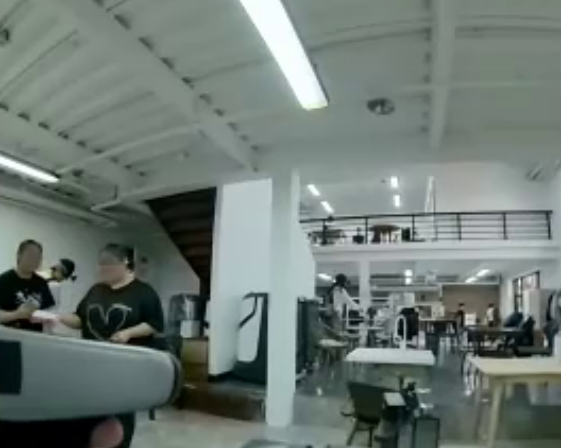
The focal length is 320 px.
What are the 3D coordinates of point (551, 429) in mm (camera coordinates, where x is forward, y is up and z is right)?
(1394, -1290, 1806)

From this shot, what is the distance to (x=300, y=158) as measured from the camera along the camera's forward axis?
8.425 ft

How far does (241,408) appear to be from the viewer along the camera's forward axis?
229.9 cm

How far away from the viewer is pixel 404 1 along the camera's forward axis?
49.72 inches

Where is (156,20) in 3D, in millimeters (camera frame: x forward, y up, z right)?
(1436, 985, -593)

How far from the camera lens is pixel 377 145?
92.24 inches

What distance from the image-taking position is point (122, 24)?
1438 millimetres

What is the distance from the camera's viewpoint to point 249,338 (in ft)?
9.085

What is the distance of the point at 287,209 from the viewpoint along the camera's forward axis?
2526mm

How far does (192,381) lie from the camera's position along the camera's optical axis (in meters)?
2.569

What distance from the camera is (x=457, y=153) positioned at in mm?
2102
